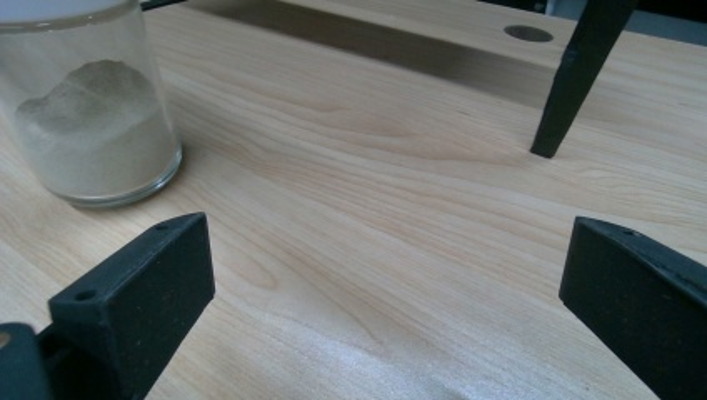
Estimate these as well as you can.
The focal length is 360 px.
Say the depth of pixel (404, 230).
Pixel (404, 230) sits about 5.0 in away.
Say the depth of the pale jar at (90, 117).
The pale jar at (90, 117) sits about 4.0 in away.
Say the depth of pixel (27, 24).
Pixel (27, 24) sits about 3.2 in away.
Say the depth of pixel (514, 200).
Pixel (514, 200) sits about 5.7 in away.
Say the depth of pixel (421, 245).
Pixel (421, 245) sits about 4.9 in away.
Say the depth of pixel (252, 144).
Pixel (252, 144) sits about 6.2 in away.
